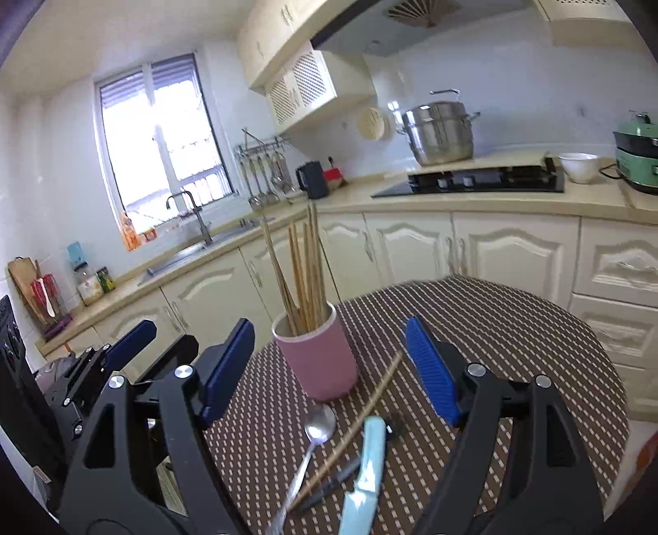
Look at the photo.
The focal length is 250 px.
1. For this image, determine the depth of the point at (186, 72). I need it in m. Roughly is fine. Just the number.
1.35
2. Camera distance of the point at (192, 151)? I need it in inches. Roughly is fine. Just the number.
60
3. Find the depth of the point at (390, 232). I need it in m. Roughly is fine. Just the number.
0.96
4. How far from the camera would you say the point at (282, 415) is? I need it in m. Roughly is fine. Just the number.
0.28
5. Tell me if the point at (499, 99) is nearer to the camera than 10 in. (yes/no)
No
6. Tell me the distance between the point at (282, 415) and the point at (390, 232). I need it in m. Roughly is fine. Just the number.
0.80
